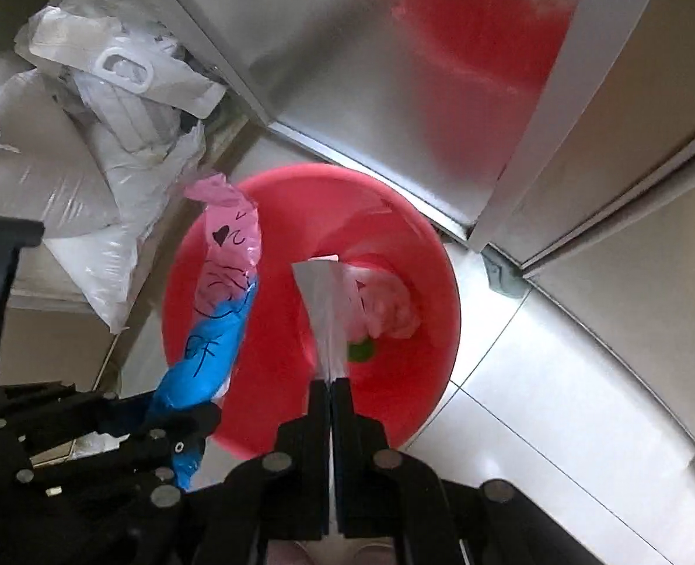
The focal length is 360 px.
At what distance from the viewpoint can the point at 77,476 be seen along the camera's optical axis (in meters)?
0.08

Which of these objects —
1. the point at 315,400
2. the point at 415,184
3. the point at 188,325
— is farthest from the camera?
the point at 415,184

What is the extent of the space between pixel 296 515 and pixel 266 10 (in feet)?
0.87

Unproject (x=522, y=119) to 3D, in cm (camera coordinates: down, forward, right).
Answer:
(-8.2, 15.1, 8.9)

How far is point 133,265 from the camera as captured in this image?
0.40m

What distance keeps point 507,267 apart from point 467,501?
1.215ft

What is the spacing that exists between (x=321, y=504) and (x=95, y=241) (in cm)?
44.0

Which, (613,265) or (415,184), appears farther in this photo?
(415,184)

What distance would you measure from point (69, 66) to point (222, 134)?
0.794ft

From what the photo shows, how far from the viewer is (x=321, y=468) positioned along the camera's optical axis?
80 millimetres

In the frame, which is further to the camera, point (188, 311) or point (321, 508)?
point (188, 311)

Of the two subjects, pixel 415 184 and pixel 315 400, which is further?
pixel 415 184

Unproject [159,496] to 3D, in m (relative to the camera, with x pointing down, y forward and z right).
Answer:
(0.046, 0.059, -0.041)

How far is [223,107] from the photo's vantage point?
1.390 ft

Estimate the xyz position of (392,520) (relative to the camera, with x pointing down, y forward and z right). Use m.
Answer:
(0.051, 0.064, 0.010)

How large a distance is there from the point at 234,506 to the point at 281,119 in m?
0.44

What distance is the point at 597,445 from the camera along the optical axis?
1.194 ft

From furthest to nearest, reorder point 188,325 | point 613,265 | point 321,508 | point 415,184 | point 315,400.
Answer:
point 415,184 > point 188,325 > point 613,265 > point 315,400 > point 321,508

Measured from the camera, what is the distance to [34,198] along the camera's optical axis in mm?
275

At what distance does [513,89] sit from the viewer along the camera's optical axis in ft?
0.44

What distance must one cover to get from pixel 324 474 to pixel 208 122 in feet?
1.53

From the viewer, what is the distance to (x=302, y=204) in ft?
0.89

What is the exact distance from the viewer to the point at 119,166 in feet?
1.22
